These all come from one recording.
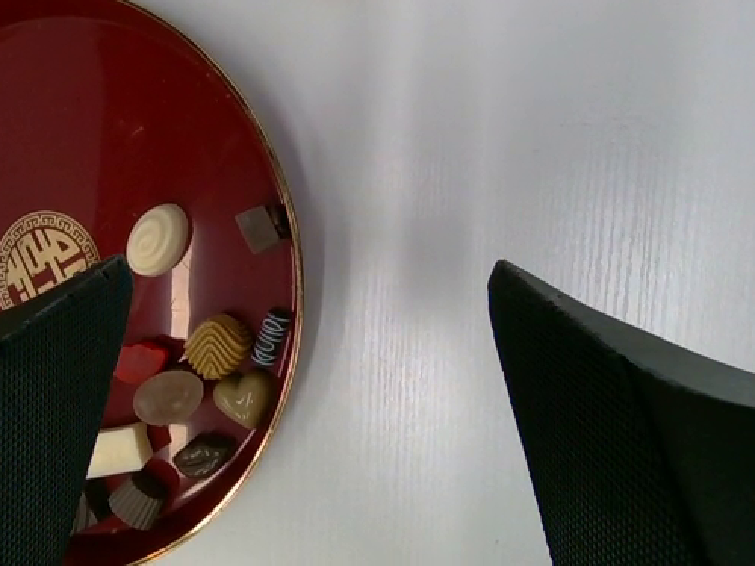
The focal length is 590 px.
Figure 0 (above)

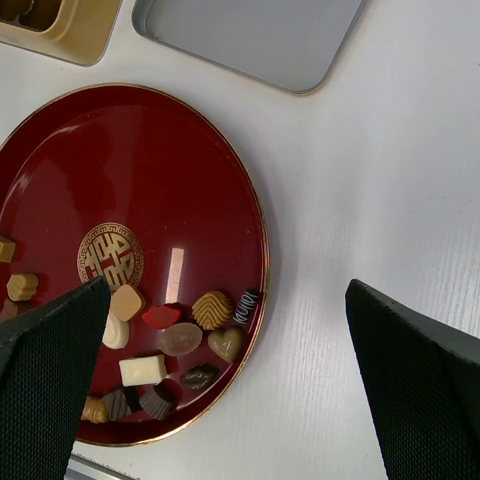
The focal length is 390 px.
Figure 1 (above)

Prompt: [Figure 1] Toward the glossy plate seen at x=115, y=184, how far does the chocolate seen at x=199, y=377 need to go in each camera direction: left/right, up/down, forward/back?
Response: Left by 0.079 m, up by 0.158 m, forward by 0.042 m.

